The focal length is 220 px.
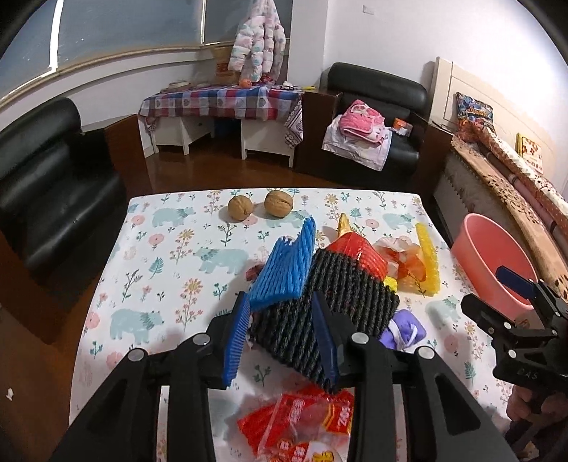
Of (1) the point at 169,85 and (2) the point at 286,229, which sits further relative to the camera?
(1) the point at 169,85

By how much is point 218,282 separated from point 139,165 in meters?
0.908

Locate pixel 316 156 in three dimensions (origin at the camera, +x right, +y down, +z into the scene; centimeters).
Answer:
(20.4, -46.4, 133.4)

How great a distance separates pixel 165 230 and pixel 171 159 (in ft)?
5.387

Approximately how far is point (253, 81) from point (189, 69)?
3.281 feet

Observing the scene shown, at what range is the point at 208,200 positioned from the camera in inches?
12.85

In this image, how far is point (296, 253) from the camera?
0.564 feet

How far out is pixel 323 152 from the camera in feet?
4.268

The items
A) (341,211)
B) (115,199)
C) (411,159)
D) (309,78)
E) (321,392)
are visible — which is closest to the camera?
(321,392)

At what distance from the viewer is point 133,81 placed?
114.8 centimetres

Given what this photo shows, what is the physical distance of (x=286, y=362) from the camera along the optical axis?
0.132 metres

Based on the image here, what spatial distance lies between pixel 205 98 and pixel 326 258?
5.083 feet

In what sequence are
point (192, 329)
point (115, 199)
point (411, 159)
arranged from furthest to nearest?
point (411, 159) > point (115, 199) > point (192, 329)

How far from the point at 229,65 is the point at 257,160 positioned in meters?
0.757

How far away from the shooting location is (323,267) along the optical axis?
0.172 m

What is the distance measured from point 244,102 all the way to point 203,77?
115.9cm

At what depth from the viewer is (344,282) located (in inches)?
6.52

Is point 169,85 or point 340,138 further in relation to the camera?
point 169,85

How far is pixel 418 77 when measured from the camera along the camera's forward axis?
1.287 meters

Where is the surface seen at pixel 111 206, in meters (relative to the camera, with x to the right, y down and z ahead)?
(-0.701, -0.108, 0.709)

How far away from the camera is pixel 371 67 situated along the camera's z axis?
4.517ft

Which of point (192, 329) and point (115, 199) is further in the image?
point (115, 199)

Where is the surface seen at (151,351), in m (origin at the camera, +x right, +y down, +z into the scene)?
(-0.125, 0.112, 0.161)
